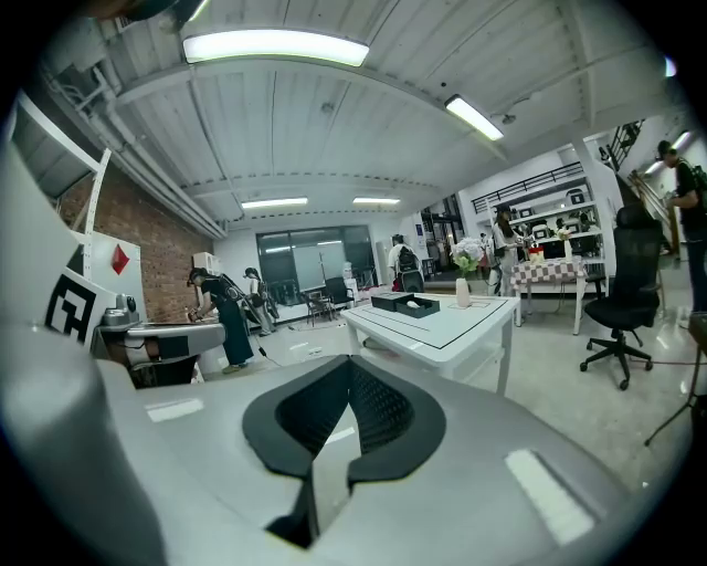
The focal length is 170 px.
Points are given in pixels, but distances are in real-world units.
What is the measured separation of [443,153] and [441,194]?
163.3 cm

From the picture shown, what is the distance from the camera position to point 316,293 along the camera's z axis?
4.560 m

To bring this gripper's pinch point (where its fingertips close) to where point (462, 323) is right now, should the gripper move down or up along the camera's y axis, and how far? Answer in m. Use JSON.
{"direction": "down", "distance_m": 0.106}

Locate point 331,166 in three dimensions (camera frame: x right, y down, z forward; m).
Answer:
(-0.354, -1.938, 2.598)

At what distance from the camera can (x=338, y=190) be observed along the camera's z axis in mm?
3545

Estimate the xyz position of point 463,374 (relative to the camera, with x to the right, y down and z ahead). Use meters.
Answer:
(0.420, 0.366, 0.512)

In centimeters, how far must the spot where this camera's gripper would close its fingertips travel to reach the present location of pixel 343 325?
335.9

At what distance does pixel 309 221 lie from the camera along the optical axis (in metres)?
4.572

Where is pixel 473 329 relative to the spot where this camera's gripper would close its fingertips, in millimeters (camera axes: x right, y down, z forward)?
(379, 109, 329)

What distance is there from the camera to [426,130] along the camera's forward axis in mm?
1897

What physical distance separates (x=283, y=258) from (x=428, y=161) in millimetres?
4172

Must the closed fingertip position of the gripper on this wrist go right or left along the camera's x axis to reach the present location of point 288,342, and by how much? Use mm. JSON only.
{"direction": "left", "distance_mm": 1142}

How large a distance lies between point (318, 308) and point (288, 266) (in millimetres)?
1491

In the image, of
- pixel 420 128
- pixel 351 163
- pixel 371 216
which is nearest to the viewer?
pixel 420 128

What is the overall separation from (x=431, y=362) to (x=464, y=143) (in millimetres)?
3547

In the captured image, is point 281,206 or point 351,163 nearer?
point 351,163

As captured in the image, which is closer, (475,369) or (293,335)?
(475,369)

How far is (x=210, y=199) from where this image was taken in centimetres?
250.0

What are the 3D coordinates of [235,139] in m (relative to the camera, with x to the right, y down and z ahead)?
(-1.460, -1.727, 1.482)

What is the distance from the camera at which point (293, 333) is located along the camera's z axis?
10.735 ft

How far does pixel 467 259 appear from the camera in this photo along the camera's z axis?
62.1 centimetres

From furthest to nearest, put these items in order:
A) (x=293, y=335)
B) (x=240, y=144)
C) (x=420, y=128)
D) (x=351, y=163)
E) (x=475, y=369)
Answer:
1. (x=293, y=335)
2. (x=351, y=163)
3. (x=420, y=128)
4. (x=240, y=144)
5. (x=475, y=369)

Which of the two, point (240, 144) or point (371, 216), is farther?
point (371, 216)

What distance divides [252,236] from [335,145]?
10.845 feet

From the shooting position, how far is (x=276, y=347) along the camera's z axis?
261.0 cm

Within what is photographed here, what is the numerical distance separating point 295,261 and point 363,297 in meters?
2.201

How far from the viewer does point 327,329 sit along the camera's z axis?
10.484 ft
